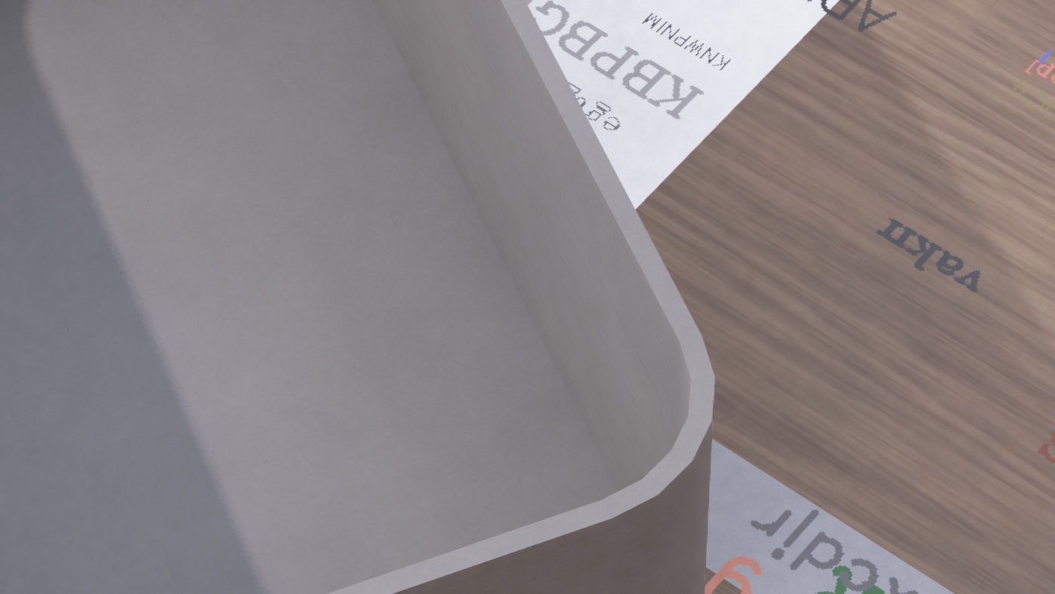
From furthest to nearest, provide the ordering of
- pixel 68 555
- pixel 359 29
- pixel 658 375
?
pixel 359 29, pixel 68 555, pixel 658 375

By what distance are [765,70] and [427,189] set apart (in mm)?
81

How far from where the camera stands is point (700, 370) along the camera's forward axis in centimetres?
78.1

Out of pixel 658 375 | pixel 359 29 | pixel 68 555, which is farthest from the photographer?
pixel 359 29

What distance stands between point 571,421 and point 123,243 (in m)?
0.105

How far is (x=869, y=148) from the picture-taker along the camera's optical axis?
0.925 metres

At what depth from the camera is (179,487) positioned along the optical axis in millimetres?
871

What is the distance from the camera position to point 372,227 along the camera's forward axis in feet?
2.985

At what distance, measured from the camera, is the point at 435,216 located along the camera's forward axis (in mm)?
911

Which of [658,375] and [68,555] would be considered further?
[68,555]

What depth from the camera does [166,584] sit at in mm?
858

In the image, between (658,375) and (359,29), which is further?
(359,29)

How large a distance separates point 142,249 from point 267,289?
0.029 m

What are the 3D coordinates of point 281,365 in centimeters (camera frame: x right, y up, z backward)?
(-5.1, -1.4, -88.9)

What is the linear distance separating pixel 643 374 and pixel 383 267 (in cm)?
10.2

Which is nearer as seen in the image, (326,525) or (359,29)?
(326,525)

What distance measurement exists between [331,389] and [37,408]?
6.0 centimetres

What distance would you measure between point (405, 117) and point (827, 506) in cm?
13.1

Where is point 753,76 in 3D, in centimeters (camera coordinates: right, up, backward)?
(4.9, 4.8, -93.7)

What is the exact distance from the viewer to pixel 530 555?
29.98 inches

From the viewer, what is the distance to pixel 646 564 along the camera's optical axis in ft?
2.566

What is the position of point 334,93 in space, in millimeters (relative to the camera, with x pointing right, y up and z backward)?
(-42, 44, -931)

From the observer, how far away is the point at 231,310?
89.7cm
